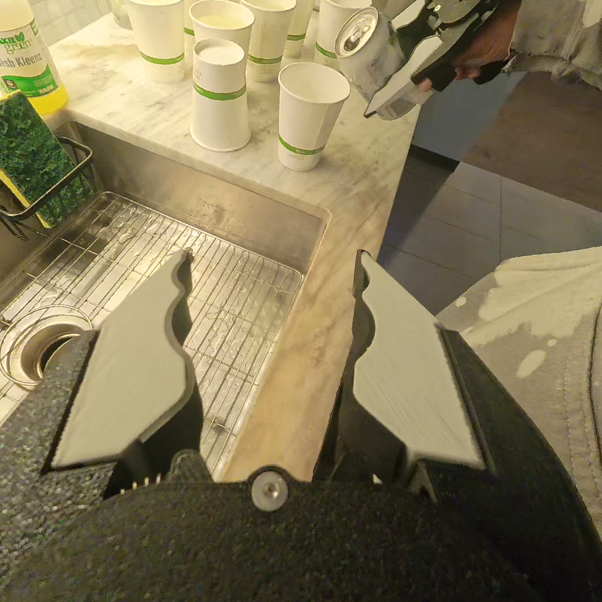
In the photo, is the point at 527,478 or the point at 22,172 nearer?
the point at 527,478

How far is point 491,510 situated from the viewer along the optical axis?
5.7cm

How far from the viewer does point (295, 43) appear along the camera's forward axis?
0.586 meters

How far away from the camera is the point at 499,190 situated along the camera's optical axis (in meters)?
1.963

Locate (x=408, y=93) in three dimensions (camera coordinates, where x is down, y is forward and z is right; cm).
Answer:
(-24.4, 37.4, 12.4)

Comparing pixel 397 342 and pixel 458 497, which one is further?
pixel 397 342

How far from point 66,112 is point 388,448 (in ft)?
1.958

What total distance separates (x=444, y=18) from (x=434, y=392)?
1.368 feet

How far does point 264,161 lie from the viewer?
17.96 inches

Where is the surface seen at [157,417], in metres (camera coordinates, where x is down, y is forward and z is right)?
(0.024, 0.066, -0.030)

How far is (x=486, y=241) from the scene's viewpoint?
5.693ft

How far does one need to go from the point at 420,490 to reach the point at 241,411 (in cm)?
42.4

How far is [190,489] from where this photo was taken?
0.052 metres

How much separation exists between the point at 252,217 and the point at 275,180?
8.1 cm

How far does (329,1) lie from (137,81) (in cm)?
33.7

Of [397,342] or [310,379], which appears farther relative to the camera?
[310,379]

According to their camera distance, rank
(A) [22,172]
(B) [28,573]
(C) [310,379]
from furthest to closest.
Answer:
(A) [22,172]
(C) [310,379]
(B) [28,573]

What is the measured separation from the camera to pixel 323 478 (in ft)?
0.982

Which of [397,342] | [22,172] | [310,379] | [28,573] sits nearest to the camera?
[28,573]

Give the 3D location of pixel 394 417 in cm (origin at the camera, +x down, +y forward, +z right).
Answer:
(2.4, 7.1, 1.9)

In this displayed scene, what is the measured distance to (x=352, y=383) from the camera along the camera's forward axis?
0.258 ft

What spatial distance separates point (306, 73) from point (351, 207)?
0.181 meters

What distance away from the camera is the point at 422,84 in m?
0.361
